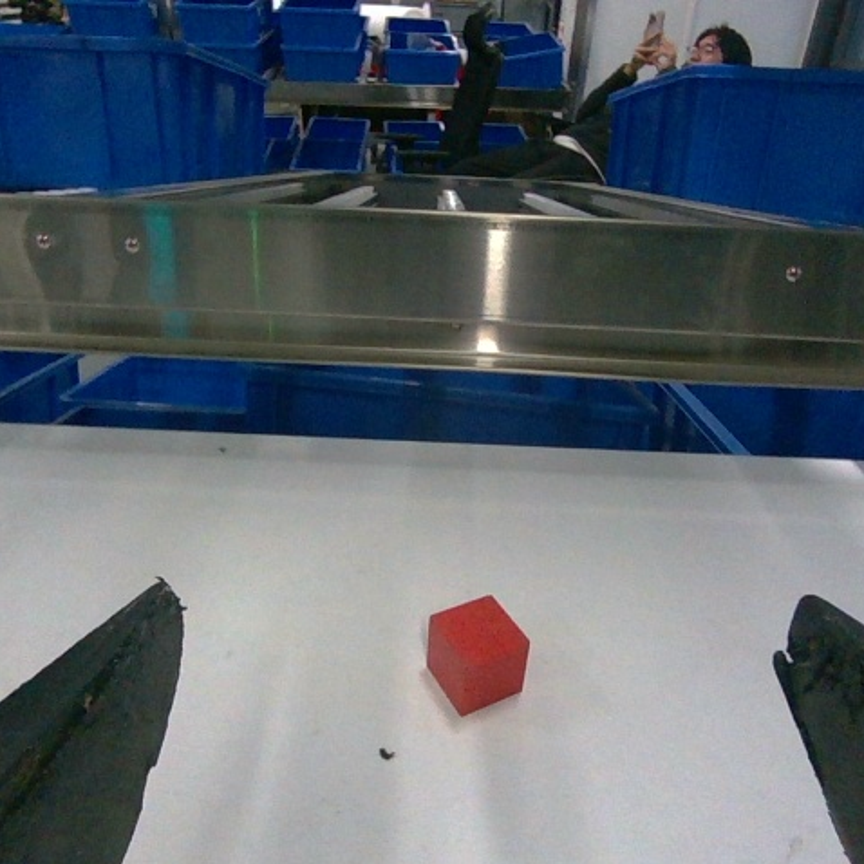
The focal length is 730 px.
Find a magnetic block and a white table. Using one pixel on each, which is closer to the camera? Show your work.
Magnetic block: pixel (476, 653), depth ~ 32.3 cm
White table: pixel (277, 544), depth ~ 44.5 cm
Comparison: 32.3 < 44.5
Closer to the camera: magnetic block
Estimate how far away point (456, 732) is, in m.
0.332
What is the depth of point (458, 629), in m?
0.334
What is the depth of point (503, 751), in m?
0.324
